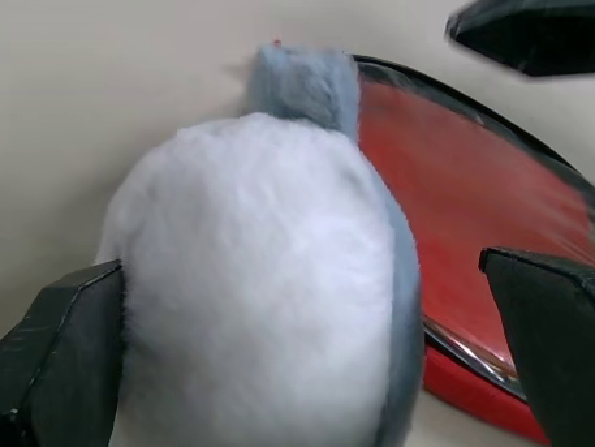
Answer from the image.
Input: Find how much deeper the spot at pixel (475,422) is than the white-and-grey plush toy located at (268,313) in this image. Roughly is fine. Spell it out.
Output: eight centimetres
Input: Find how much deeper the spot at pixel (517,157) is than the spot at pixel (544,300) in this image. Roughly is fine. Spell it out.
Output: seventeen centimetres
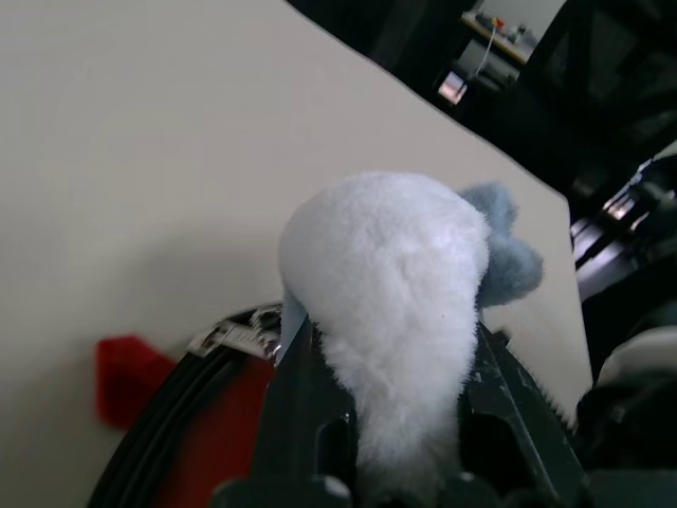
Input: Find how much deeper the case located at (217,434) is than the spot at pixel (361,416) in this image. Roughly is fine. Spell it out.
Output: five centimetres
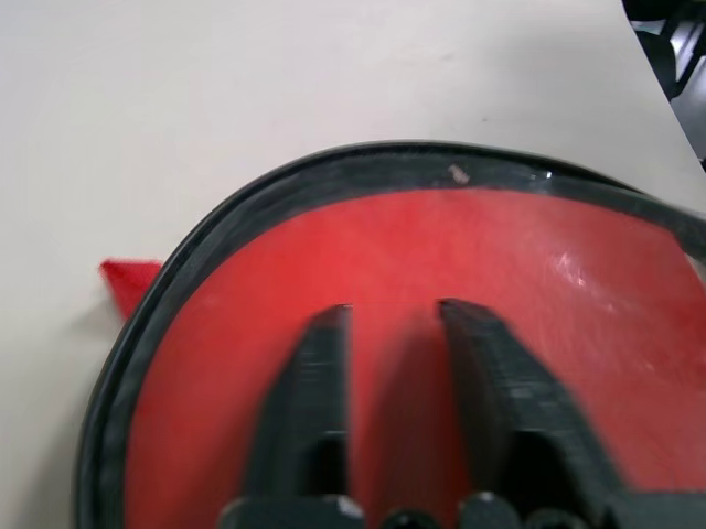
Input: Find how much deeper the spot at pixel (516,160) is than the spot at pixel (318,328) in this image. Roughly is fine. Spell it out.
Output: six centimetres
